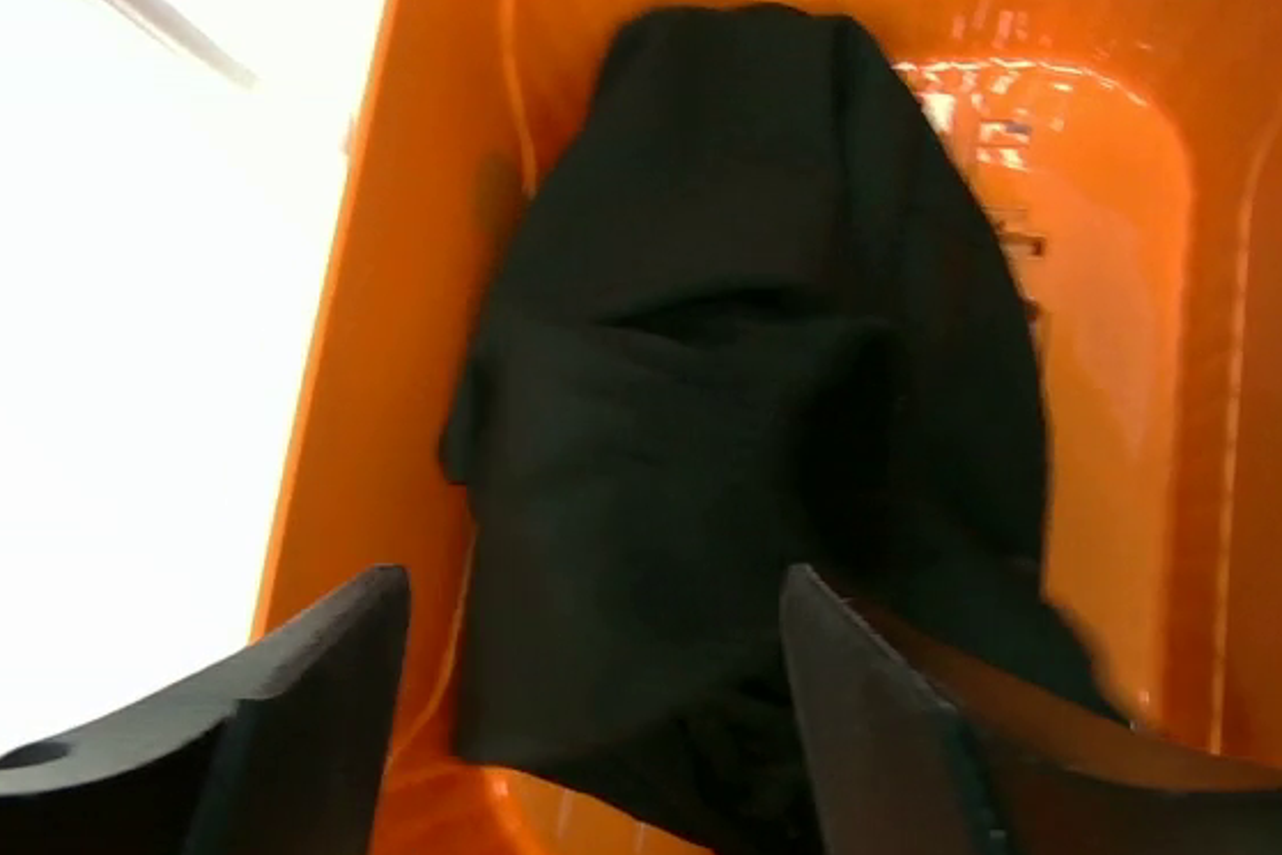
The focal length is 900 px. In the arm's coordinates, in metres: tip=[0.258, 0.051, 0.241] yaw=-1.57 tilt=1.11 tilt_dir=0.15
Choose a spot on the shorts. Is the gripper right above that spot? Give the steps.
Shorts: at (745, 442)
Spot straight below the gripper: (703, 619)
Offset right in the picture ≈ 0.013 m
Offset up in the picture ≈ 0.046 m
Picture right, in the arm's axes = (cos(yaw), sin(yaw)) = (cos(-1.57), sin(-1.57)) = (0.001, -1.000)
Picture up, in the arm's axes = (-sin(yaw), cos(yaw)) = (1.000, 0.001)
Move = offset right × picture right + offset up × picture up = 0.013 × (0.001, -1.000) + 0.046 × (1.000, 0.001) = (0.046, -0.013) m
New position = tip + move = (0.258, 0.051) + (0.046, -0.013) = (0.304, 0.038) m
Distance to move = √(0.046² + (-0.013)²) = 0.048 m
Lined up (within 0.02 m)? 0.048 ≥ 0.02, so no
